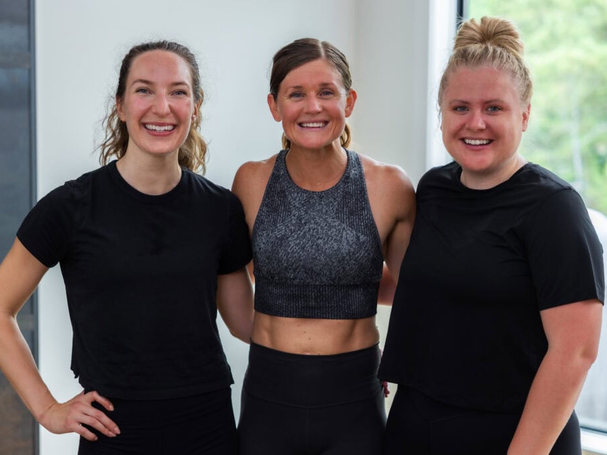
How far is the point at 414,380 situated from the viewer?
1618 mm

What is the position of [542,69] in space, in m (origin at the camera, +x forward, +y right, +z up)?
(2.83, 0.90, 0.59)

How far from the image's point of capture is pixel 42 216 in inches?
60.3

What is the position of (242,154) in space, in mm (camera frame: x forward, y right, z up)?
(2753, -225, 269)

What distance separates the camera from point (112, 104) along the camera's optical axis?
2.29 m

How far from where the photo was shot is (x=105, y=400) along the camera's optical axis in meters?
1.56

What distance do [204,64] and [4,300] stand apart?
1270 millimetres

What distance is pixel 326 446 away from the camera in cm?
174

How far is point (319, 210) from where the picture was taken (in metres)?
1.80

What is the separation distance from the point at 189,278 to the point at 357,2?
1.85m

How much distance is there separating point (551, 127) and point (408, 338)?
59.6 inches

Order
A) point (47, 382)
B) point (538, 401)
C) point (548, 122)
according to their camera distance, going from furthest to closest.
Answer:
1. point (548, 122)
2. point (47, 382)
3. point (538, 401)

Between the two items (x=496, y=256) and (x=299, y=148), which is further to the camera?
(x=299, y=148)

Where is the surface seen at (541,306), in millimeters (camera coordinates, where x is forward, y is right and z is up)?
(1429, 451, -150)

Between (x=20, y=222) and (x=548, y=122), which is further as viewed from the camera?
(x=548, y=122)

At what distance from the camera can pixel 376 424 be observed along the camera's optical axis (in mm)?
1784

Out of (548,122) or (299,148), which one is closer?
(299,148)

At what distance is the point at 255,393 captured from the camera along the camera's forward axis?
178 centimetres

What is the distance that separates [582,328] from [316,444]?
67 cm

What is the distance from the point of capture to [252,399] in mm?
1790

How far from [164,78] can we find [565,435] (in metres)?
1.12

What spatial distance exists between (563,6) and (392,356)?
1688mm

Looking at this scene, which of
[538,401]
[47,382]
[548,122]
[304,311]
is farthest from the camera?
[548,122]
